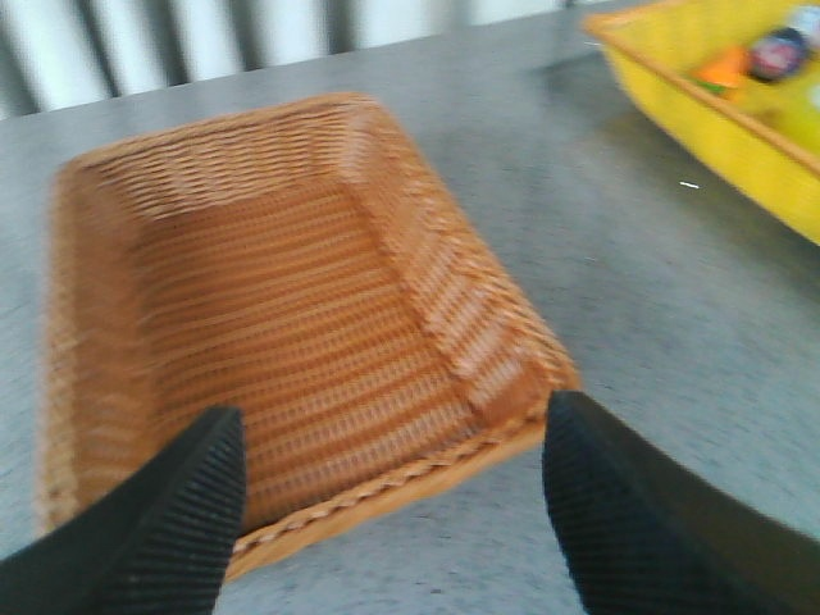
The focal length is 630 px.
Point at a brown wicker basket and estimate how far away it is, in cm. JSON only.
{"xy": [274, 263], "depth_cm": 44.2}
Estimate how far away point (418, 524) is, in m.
0.32
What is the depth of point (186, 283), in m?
0.43
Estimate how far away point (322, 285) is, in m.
0.42
